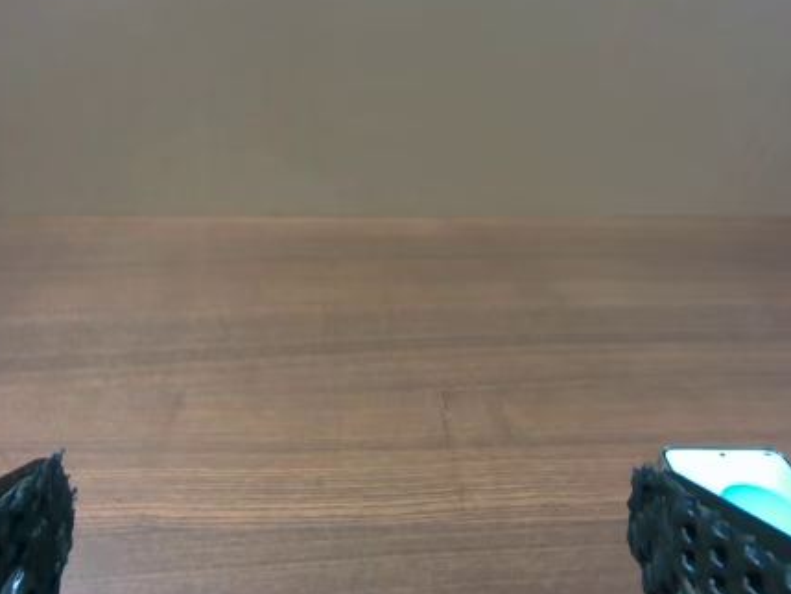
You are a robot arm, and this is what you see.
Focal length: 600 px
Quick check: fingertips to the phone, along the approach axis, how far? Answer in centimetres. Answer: 17 centimeters.
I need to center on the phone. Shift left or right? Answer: Right.
